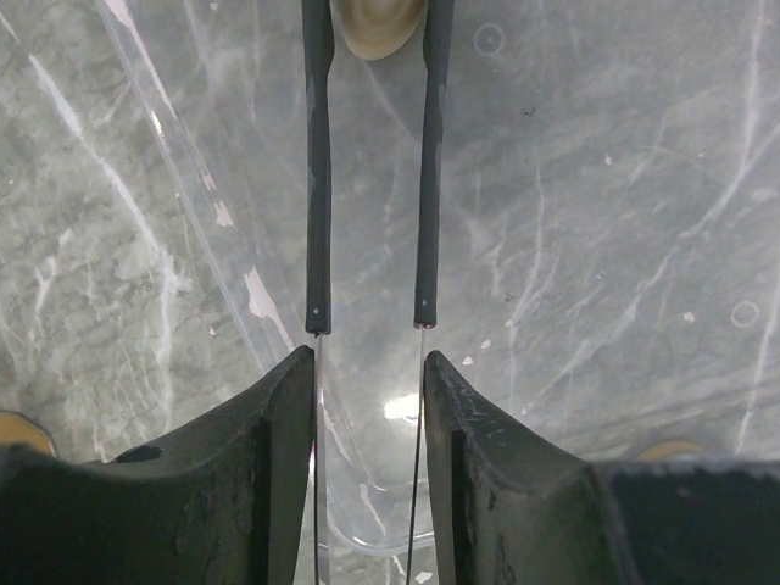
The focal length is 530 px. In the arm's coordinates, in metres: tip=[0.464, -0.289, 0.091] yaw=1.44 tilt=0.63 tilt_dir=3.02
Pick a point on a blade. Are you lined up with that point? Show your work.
Blade: at (319, 530)
Going straight down, the gripper lands at: (379, 293)
Gap right in the picture ≈ -0.029 m
Gap up in the picture ≈ -0.123 m
Picture right, in the arm's axes = (cos(yaw), sin(yaw)) = (cos(1.44), sin(1.44)) = (0.130, 0.991)
Picture up, in the arm's axes = (-sin(yaw), cos(yaw)) = (-0.991, 0.130)
Move = gap right × picture right + gap up × picture up = -0.029 × (0.130, 0.991) + (-0.123) × (-0.991, 0.130) = (0.118, -0.045) m
Target = tip + move = (0.464, -0.289) + (0.118, -0.045) = (0.582, -0.334) m
Length of the move = √(0.118² + (-0.045)²) = 0.126 m
Lined up (within 0.02 m)? 0.126 ≥ 0.02, so no
